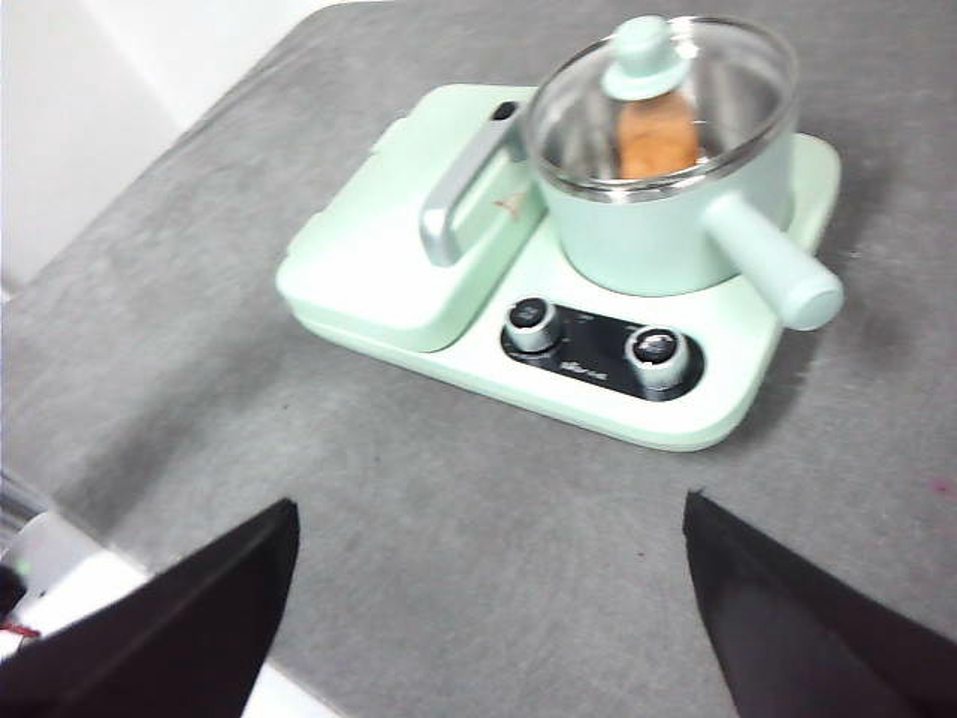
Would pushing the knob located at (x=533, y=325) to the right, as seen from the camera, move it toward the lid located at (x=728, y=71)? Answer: Yes.
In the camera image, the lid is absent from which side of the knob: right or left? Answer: Left.
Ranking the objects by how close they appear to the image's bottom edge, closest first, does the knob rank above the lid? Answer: Yes.
